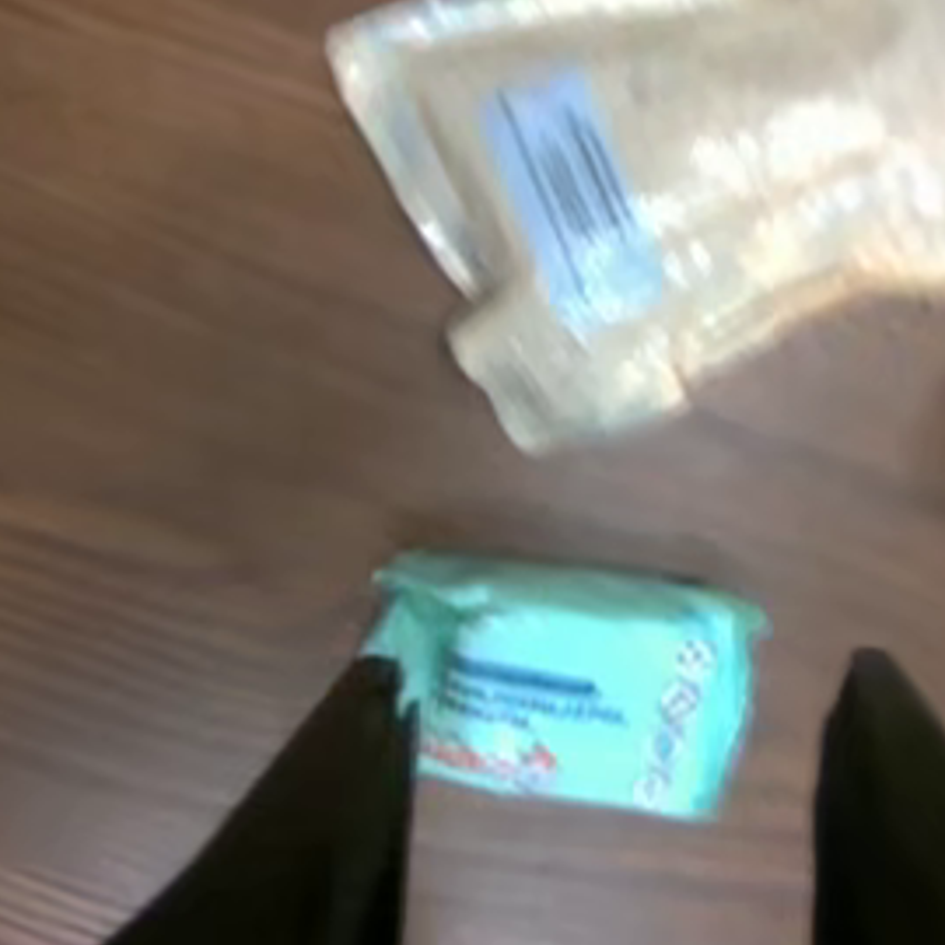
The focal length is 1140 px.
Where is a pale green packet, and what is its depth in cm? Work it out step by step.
Position in the image: (575, 670)
Opposite edges: (543, 795), (574, 570)
Span in the image = √((574 - 543)² + (795 - 570)²) = 227 px
Physical span ≈ 6.9 cm
Distance from the camera = focal length × physical span / span in the image = 1140 × 6.9 / 227 = 34.7 cm
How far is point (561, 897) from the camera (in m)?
0.37
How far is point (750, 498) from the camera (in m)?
0.37
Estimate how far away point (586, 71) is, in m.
0.34
